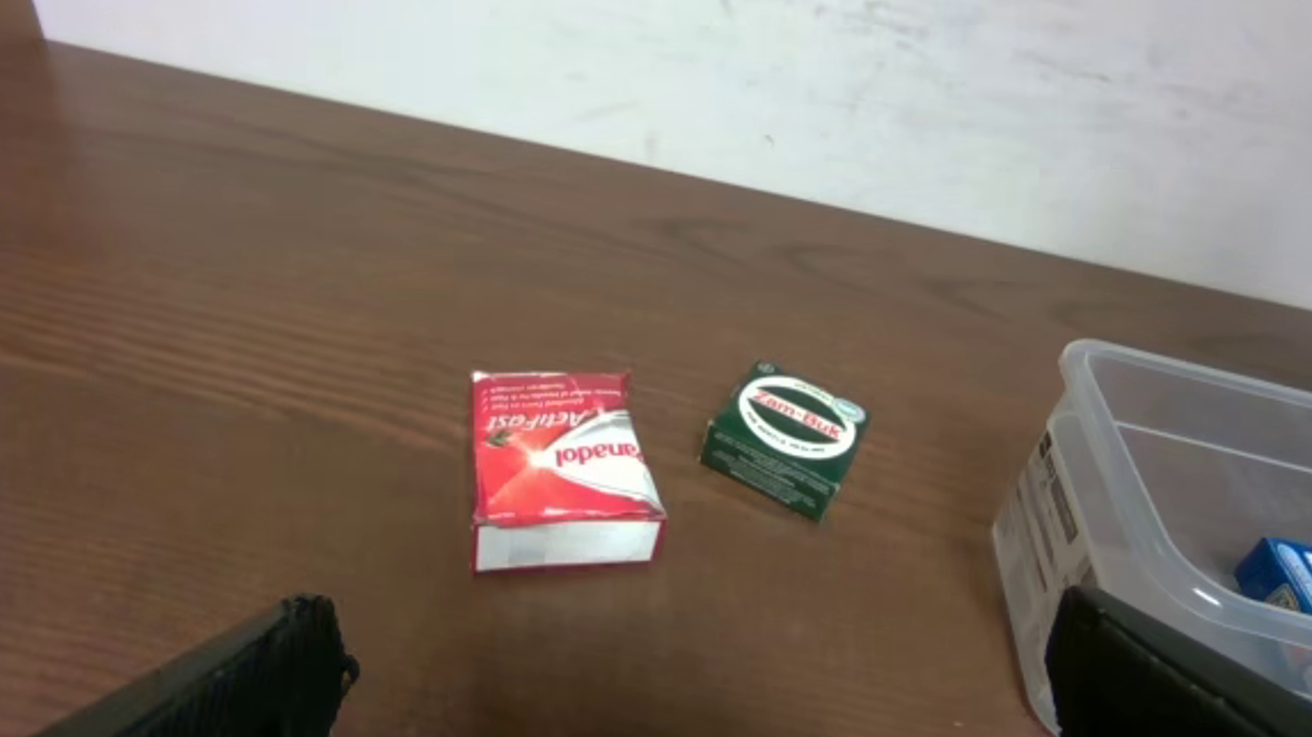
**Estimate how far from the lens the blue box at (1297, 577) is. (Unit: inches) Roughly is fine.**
The blue box at (1297, 577) lies at roughly 12 in from the camera.

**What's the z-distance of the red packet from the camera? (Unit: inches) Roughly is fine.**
The range from the camera to the red packet is 11 in.

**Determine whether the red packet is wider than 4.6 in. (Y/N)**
N

